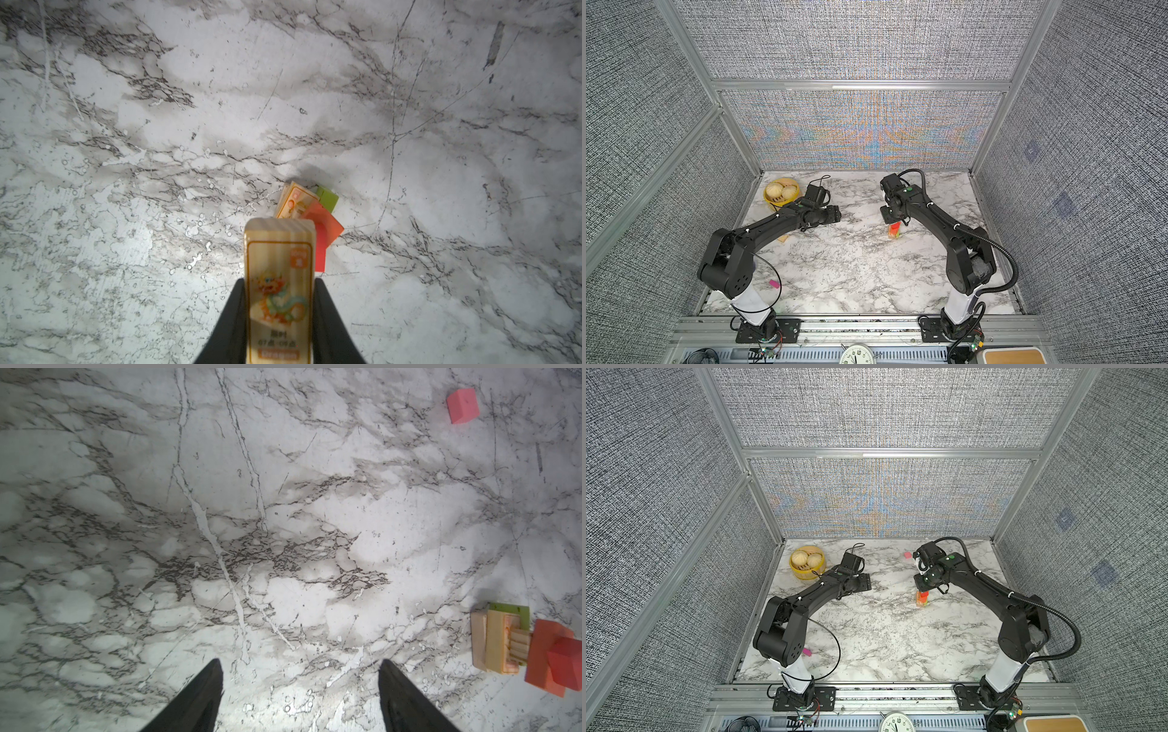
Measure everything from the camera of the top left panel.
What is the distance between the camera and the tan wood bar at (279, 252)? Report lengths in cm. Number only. 7.2
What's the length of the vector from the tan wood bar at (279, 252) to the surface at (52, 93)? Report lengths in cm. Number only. 28.8
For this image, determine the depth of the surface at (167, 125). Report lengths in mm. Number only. 210
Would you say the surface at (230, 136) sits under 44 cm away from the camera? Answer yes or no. Yes
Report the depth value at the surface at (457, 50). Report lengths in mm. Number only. 208
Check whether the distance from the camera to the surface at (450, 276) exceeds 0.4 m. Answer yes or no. No
